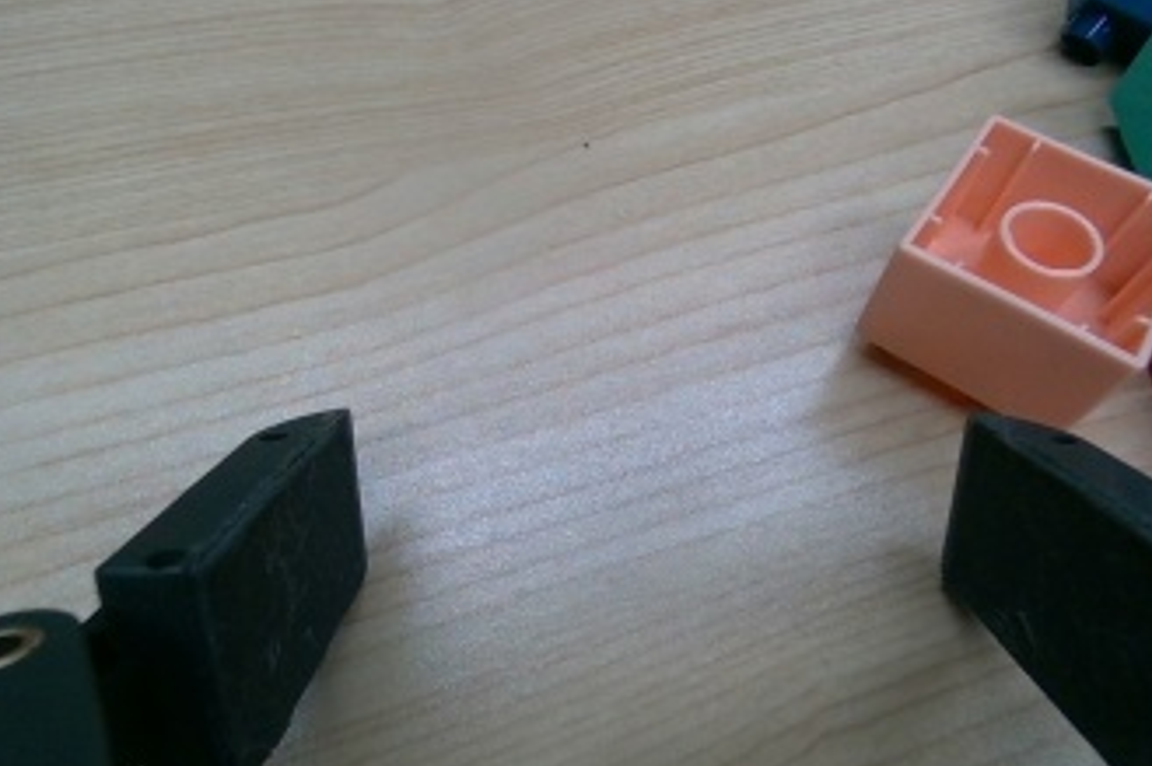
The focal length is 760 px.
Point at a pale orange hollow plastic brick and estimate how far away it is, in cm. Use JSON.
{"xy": [1020, 299], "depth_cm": 9.3}
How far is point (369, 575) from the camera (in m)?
0.102
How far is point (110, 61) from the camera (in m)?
0.151
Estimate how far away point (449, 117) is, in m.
0.144
